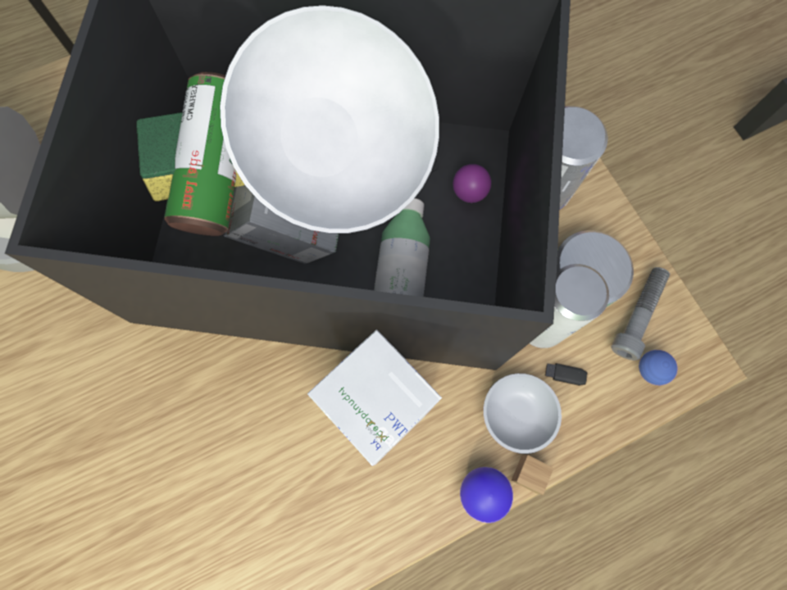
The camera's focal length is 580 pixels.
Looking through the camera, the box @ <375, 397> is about 424 mm away.
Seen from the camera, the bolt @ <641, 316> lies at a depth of 620 mm.
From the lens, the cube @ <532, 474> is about 570 mm away.
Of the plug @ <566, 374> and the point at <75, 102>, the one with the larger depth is the plug @ <566, 374>.
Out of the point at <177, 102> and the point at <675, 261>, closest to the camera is the point at <177, 102>.
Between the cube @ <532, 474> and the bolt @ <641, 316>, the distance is 206 mm.
